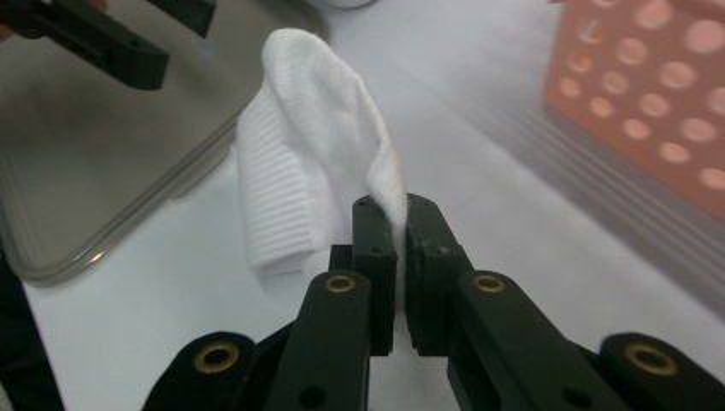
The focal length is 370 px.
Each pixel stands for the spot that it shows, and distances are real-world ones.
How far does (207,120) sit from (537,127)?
18.4cm

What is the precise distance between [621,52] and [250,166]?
5.54 inches

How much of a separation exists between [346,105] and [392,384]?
0.108m

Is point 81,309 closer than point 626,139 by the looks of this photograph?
No

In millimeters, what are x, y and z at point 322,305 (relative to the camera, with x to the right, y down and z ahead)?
(-7, 18, 65)

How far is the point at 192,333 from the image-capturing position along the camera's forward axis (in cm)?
17.6

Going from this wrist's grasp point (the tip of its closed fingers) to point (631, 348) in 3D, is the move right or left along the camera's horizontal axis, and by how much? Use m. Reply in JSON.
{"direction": "right", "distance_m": 0.033}

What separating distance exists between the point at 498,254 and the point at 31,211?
0.272m

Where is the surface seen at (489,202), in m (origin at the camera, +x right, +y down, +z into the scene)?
(0.058, -0.001, 0.166)

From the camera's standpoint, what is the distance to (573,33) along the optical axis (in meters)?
0.132

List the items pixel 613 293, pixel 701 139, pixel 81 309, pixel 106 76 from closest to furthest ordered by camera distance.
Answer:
pixel 701 139 < pixel 613 293 < pixel 81 309 < pixel 106 76

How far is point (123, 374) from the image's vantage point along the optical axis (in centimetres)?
17.6

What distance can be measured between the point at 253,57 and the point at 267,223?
13.4 centimetres

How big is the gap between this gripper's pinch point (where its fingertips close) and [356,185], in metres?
0.024

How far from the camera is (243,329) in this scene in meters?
0.171

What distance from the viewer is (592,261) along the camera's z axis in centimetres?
14.8

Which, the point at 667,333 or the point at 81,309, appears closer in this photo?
the point at 667,333

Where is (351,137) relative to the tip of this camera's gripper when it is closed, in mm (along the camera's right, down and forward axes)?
(-12, -28, 6)

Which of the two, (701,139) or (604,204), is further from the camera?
(604,204)

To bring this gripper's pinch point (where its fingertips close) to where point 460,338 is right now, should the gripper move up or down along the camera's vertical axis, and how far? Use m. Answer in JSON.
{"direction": "down", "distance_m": 0.020}

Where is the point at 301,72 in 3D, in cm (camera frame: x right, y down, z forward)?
(-1.8, -4.1, 11.5)

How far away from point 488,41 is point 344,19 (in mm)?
89

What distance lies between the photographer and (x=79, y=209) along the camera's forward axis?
220 mm

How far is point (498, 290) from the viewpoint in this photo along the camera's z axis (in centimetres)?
7.1

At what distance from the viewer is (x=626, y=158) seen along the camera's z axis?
155 mm

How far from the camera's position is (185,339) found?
0.175 m

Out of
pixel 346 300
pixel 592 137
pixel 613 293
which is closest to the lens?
pixel 346 300
